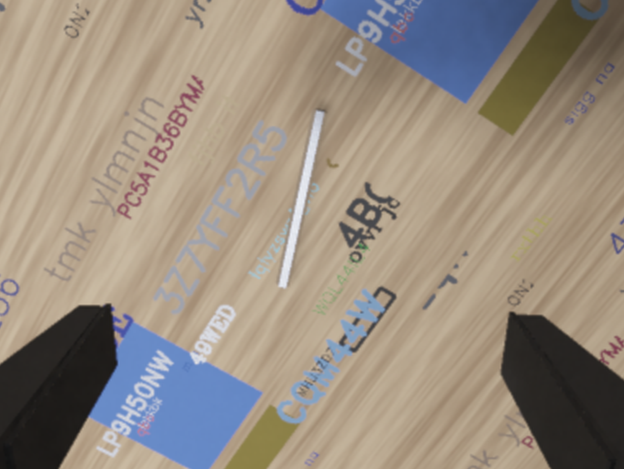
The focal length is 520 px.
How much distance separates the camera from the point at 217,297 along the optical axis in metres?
0.20

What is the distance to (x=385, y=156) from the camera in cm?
18.1

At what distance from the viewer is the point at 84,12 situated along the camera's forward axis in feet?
0.54

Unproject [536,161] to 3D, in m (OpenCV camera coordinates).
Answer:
(0.077, -0.026, 0.181)

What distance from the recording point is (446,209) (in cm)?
18.7

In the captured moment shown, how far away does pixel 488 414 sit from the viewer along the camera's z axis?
0.22m

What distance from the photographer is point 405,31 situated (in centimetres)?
16.6

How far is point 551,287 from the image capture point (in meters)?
0.20

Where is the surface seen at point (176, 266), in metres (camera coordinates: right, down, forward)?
(-0.050, 0.011, 0.196)

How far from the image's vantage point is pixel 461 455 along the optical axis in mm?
225

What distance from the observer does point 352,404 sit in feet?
0.71
